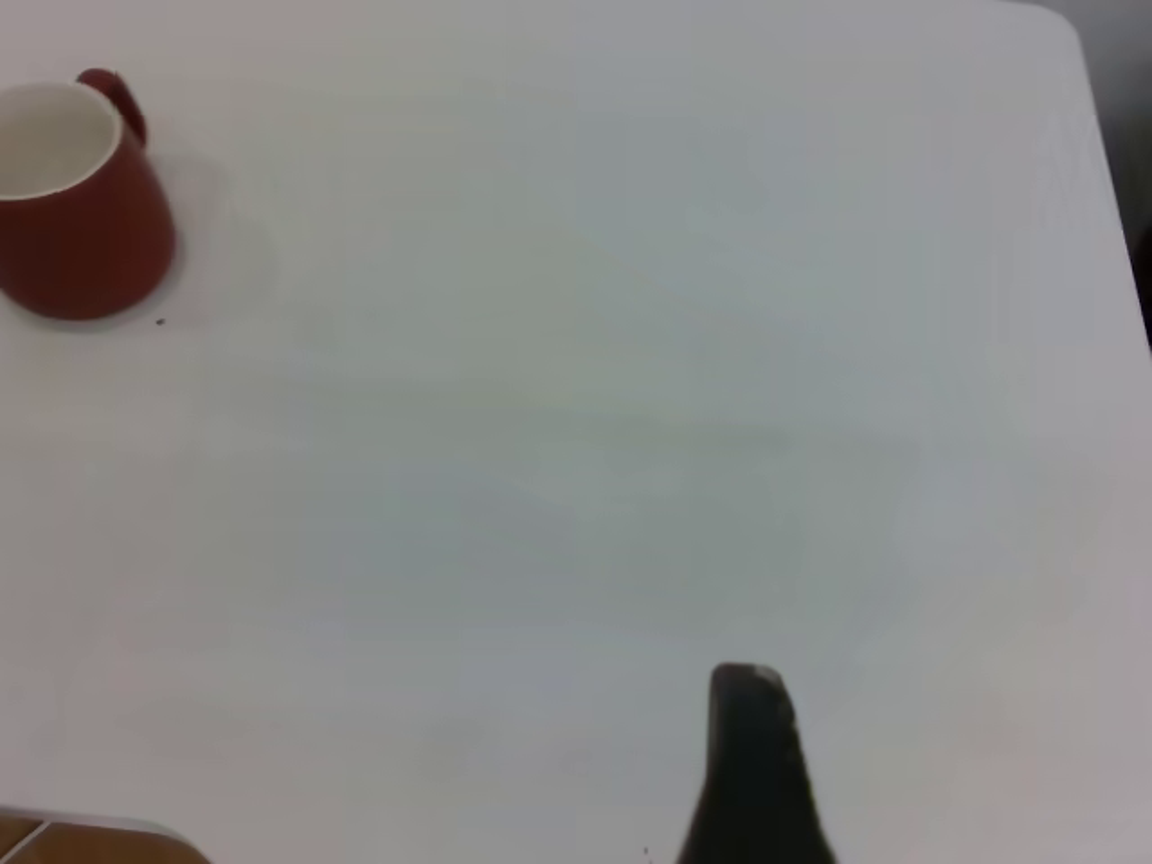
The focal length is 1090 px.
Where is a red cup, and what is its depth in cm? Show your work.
Position in the image: (85, 215)
Opposite edges: (87, 71), (87, 317)
Span in the image = 317 − 71 = 246 px
Real span ≈ 12.3 cm
Distance from the camera = focal length × real span / span in the image = 1090 × 12.3 / 246 = 54.5 cm
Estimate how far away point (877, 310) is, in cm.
58.3
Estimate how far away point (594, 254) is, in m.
0.596
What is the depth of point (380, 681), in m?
0.475
